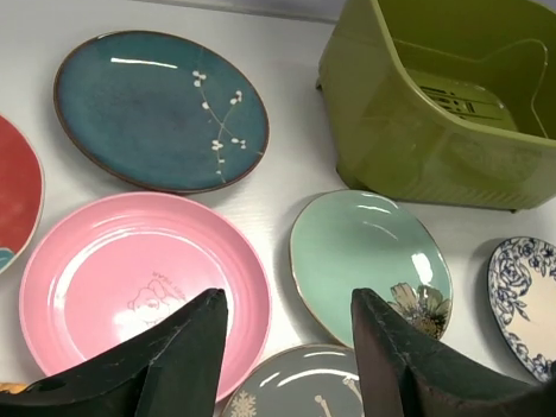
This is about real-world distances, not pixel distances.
how far between the point at x=19, y=75 and the point at x=460, y=18
Roughly is fine. Say it as you would aloud.
Fifty-four centimetres
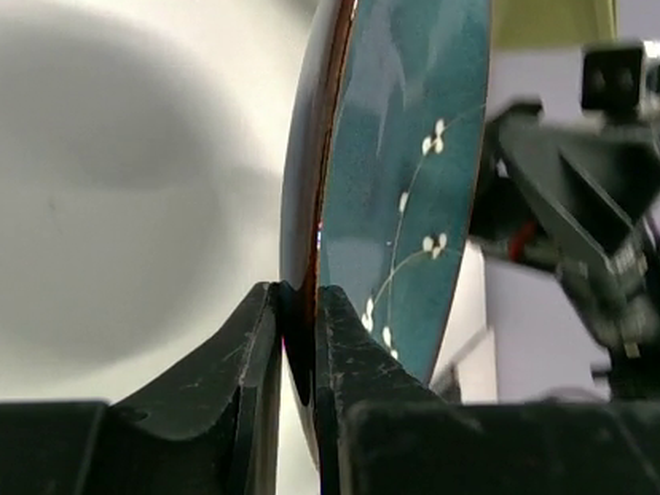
how far between the point at x=326, y=322 and the point at x=93, y=183
Roughly is fine. Say it as you would aloud.
Fourteen centimetres
